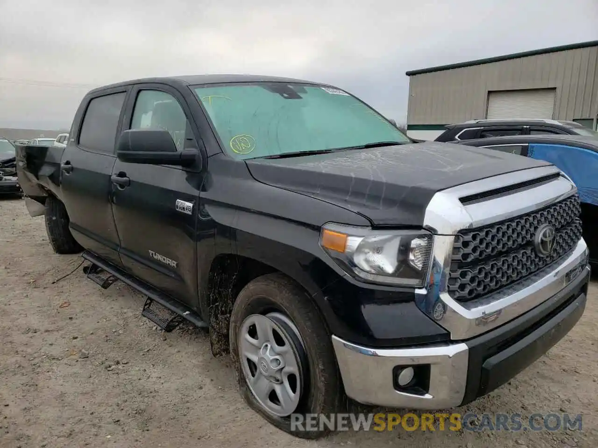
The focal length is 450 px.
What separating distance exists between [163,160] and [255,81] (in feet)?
3.32

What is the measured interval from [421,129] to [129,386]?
22.1 metres

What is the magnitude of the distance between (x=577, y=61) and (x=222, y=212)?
759 inches

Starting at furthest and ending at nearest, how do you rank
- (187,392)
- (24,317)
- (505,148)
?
(505,148) → (24,317) → (187,392)

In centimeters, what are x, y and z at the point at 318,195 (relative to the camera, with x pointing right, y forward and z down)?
(9, 204, -13)

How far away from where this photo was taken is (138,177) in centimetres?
314

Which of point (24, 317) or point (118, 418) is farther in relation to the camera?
point (24, 317)

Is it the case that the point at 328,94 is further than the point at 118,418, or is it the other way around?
the point at 328,94

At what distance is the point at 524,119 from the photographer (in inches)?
283

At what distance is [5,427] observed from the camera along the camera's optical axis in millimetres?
2422

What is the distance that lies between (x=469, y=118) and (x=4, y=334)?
2093 cm

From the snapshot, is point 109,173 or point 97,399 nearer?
point 97,399

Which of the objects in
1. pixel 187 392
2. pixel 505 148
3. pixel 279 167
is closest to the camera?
pixel 279 167

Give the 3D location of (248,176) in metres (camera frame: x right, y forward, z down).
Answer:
(-0.27, 2.38, -0.25)

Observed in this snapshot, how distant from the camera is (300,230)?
6.53 feet

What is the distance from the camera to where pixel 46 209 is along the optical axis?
212 inches

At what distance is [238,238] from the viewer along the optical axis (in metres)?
2.27

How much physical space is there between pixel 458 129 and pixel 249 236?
6.06 metres

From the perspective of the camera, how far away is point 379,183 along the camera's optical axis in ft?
6.40

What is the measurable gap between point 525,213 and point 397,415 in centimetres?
127

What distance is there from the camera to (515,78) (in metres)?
18.8

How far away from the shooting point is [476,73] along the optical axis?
20078mm

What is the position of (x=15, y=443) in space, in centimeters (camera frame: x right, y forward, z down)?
(-145, 231, 113)
